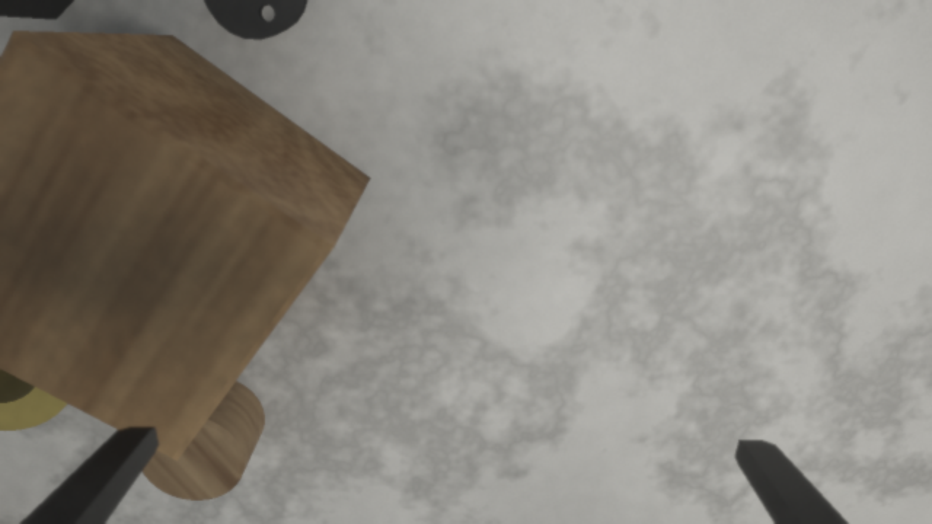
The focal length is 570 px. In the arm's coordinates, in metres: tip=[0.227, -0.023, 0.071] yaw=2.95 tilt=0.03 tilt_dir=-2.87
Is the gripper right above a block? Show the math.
Block: at (150, 224)
Where the gripper would land: (446, 246)
Offset right in the image ≈ -0.056 m
Offset up in the image ≈ 0.026 m
Image right, in the arm's axes = (cos(yaw), sin(yaw)) = (cos(2.95), sin(2.95)) = (-0.982, 0.190)
Image up, in the arm's axes = (-sin(yaw), cos(yaw)) = (-0.190, -0.982)
Move = offset right * image right + offset up * image up = -0.056 * (-0.982, 0.190) + 0.026 * (-0.190, -0.982) = (0.050, -0.036) m
Goal = tip + move = (0.227, -0.023) + (0.050, -0.036) = (0.277, -0.059) m
Distance to move = sqrt(0.050^2 + (-0.036)^2) = 0.062 m
Lined up (within 0.02 m)? 0.062 >= 0.02, so no
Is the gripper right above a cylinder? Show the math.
Cylinder: at (213, 450)
Where the gripper would land: (446, 246)
Offset right in the image ≈ -0.069 m
Offset up in the image ≈ -0.057 m
Image right, in the arm's axes = (cos(yaw), sin(yaw)) = (cos(2.95), sin(2.95)) = (-0.982, 0.190)
Image up, in the arm's axes = (-sin(yaw), cos(yaw)) = (-0.190, -0.982)
Move = offset right * image right + offset up * image up = -0.069 * (-0.982, 0.190) + (-0.057) * (-0.190, -0.982) = (0.079, 0.043) m
Goal = tip + move = (0.227, -0.023) + (0.079, 0.043) = (0.306, 0.020) m
Distance to move = sqrt(0.079^2 + 0.043^2) = 0.090 m
Lined up (within 0.02 m)? 0.090 >= 0.02, so no
